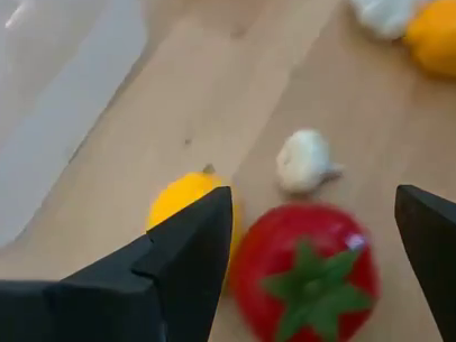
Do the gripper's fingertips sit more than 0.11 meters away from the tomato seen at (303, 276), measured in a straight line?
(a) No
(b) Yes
a
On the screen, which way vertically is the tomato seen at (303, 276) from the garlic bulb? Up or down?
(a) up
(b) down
b
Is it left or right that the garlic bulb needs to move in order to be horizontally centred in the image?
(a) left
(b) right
a
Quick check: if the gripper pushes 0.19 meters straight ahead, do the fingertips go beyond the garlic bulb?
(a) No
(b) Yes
b
